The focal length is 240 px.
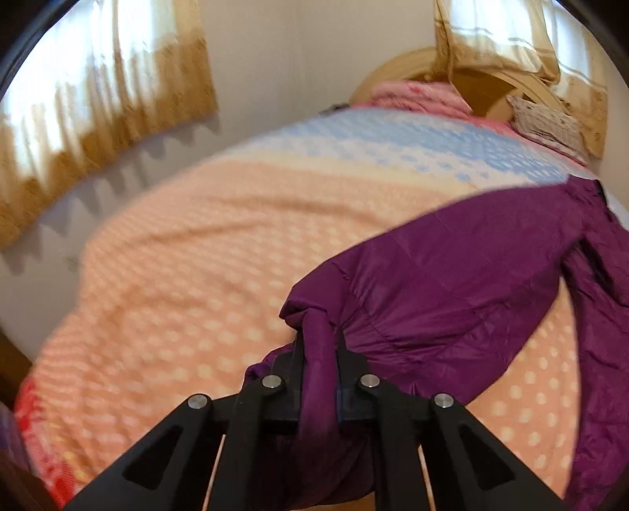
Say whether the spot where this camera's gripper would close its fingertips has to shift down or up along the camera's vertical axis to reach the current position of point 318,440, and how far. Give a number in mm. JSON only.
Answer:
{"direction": "down", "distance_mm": 20}

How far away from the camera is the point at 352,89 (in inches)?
60.15

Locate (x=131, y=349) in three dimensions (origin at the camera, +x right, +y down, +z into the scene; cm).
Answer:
(-16.3, 6.9, 15.7)

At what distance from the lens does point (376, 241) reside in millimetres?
173

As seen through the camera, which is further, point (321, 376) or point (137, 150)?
point (137, 150)

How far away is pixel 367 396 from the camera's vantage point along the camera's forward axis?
6.9 centimetres

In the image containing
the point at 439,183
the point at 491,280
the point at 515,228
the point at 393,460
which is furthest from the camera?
the point at 439,183

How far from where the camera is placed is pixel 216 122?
1.26 m

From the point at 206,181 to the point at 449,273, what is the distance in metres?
0.42

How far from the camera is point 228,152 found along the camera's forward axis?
558 millimetres

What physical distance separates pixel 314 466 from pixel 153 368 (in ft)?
0.49

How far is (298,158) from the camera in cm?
43.5

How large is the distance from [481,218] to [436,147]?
378mm

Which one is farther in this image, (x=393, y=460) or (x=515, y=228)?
(x=515, y=228)

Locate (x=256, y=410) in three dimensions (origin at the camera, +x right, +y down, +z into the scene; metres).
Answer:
(-0.018, 0.041, 0.060)

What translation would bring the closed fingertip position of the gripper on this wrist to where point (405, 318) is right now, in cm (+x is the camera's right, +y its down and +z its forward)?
(5.2, -0.6, 0.4)

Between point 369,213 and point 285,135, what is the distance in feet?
1.65

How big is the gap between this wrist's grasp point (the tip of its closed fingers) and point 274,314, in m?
0.05

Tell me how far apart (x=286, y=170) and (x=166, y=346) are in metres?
0.33

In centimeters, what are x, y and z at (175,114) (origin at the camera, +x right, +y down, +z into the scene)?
(-79.3, -87.1, 96.1)

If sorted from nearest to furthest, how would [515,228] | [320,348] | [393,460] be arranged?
[393,460] → [320,348] → [515,228]

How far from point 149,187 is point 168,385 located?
1.38 meters

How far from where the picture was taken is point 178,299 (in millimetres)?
190

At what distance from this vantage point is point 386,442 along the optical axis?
0.05 m

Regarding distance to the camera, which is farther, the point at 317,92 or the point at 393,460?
the point at 317,92

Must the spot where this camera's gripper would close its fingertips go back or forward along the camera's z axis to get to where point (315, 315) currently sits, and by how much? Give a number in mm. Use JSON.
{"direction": "back", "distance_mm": 20}

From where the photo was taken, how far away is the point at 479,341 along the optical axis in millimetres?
121
